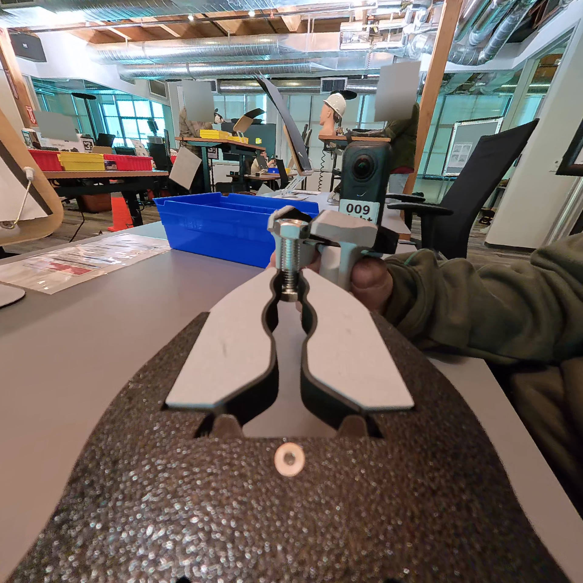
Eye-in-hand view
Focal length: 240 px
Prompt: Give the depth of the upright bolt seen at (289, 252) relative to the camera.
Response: Maybe 12.8cm.

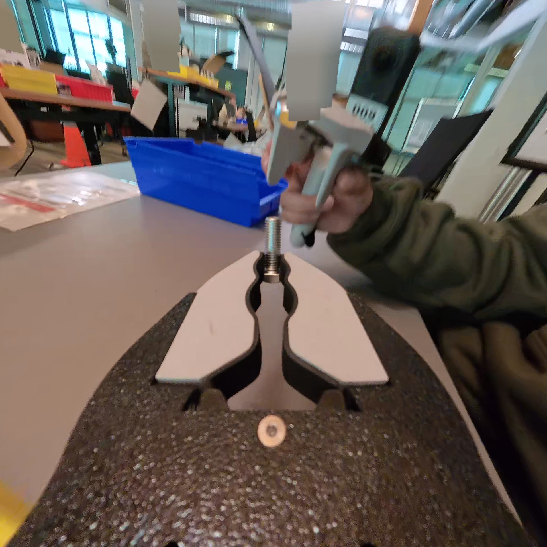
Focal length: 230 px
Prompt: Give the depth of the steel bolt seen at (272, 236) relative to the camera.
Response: Maybe 12.9cm.

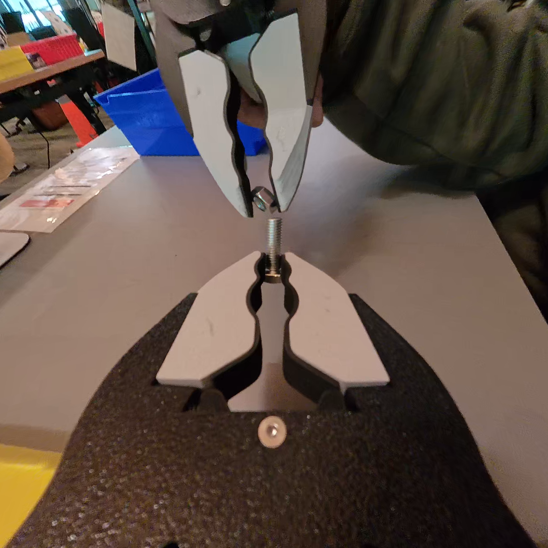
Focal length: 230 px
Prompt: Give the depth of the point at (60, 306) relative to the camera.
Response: Maybe 24.0cm.

